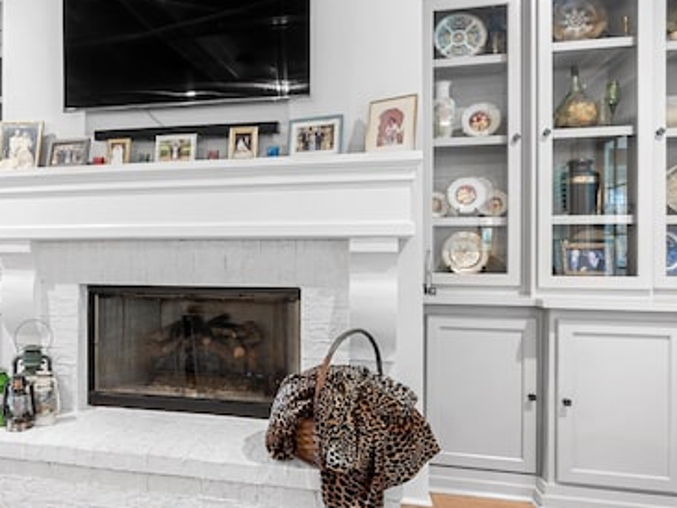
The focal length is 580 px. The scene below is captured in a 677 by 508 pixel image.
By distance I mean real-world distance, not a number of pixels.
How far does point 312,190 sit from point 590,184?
50.1 inches

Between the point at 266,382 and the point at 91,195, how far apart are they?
1.14 meters

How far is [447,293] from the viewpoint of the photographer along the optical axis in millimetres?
2691

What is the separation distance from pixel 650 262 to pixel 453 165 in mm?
899

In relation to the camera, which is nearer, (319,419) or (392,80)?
(319,419)

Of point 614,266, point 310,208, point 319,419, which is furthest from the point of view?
point 614,266

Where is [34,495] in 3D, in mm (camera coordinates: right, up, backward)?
(-1202, -962, -2121)

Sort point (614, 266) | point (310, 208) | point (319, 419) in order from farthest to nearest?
point (614, 266) > point (310, 208) > point (319, 419)

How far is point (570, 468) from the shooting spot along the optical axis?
255 centimetres

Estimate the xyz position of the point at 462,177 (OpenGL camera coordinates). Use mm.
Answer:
(570, 368, -2893)

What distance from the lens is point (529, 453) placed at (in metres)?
2.66

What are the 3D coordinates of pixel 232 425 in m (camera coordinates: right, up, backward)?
(-0.46, -0.73, -2.42)

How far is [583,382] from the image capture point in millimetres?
2543

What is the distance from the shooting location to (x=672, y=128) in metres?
2.74

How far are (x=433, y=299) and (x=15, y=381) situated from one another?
1.83 m

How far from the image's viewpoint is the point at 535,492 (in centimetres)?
262

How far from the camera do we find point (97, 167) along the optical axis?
7.62ft

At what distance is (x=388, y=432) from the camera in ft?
6.29

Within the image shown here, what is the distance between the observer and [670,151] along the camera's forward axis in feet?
9.21

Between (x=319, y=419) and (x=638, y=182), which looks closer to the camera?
(x=319, y=419)

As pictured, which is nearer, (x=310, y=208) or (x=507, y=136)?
(x=310, y=208)

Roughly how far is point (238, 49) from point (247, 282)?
102 cm

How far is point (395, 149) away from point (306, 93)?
0.46m
